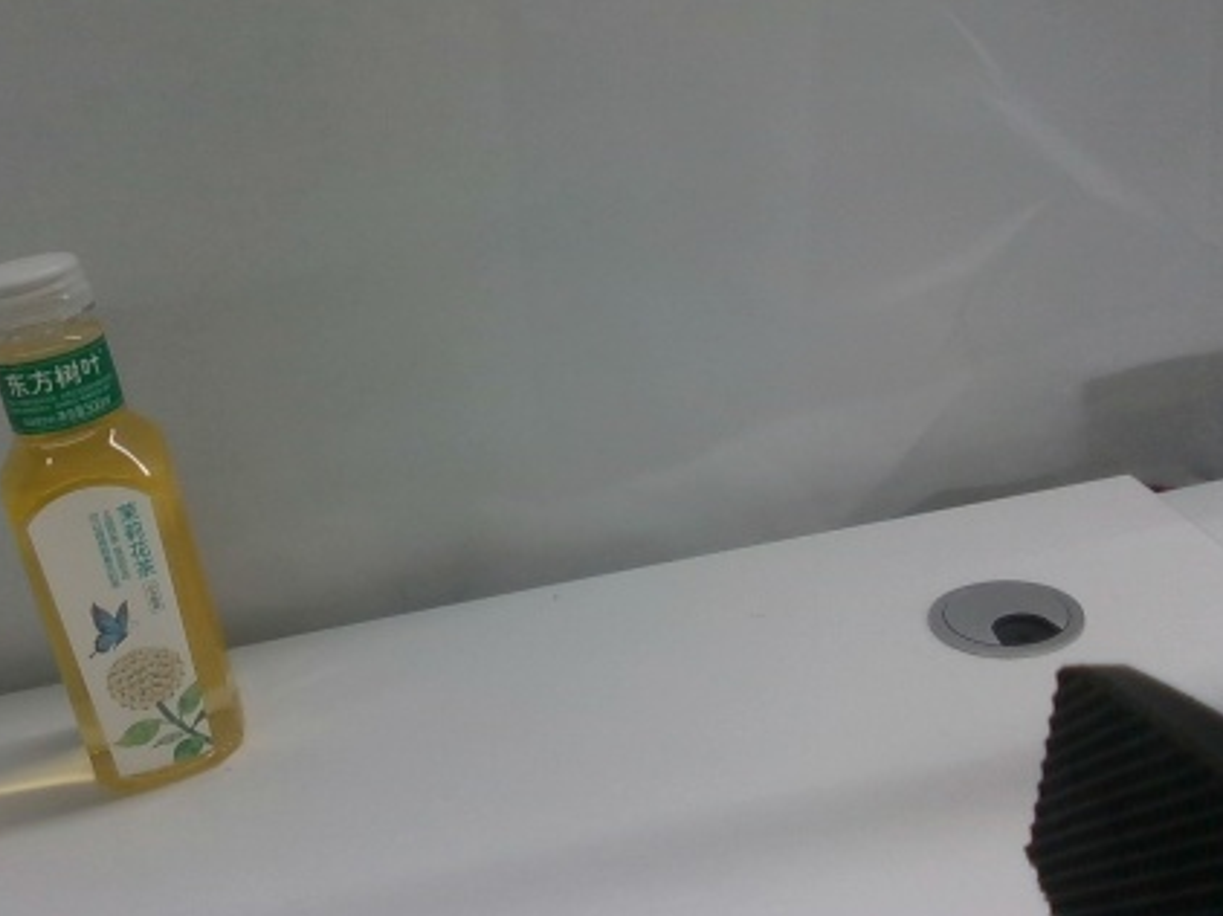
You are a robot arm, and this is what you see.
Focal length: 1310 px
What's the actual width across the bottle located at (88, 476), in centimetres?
6.0cm
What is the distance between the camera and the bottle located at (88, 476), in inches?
18.9in
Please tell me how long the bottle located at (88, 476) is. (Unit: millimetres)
212mm
